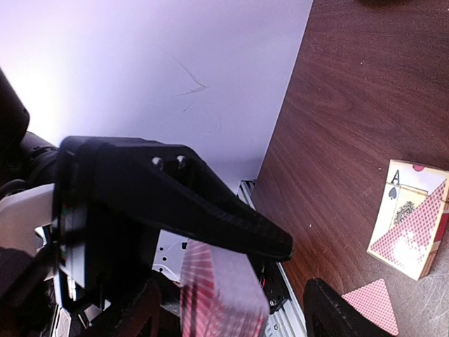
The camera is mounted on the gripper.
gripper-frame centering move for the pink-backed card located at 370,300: Right 14.8 cm / down 11.9 cm.
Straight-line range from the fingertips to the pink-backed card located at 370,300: 19.9 cm.
